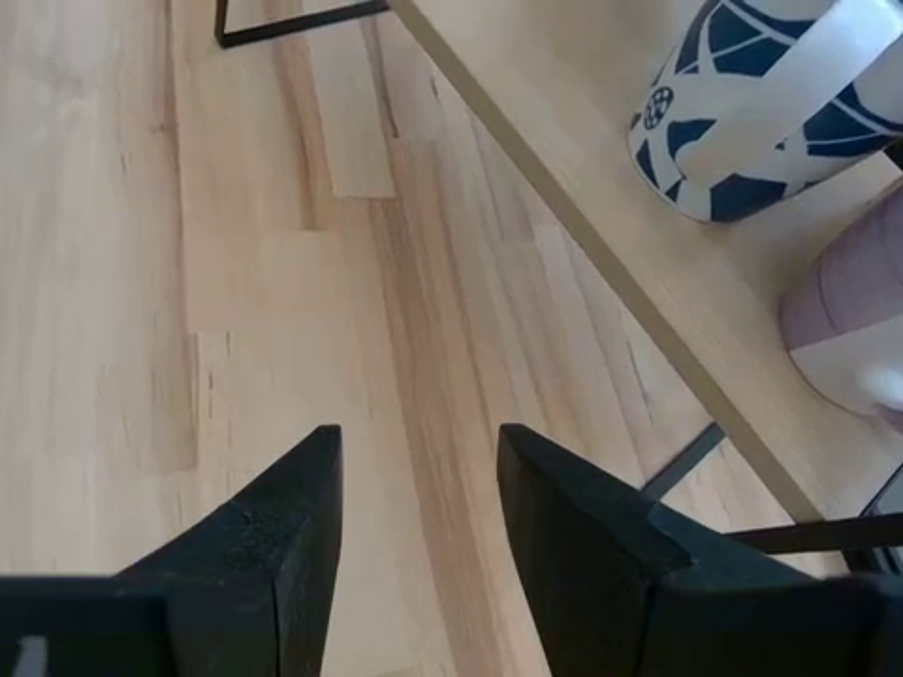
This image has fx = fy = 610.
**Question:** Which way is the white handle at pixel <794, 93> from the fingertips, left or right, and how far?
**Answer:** 10.9 cm right, more or less.

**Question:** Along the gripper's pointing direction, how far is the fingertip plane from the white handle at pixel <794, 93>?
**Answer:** Around 8.8 cm forward.

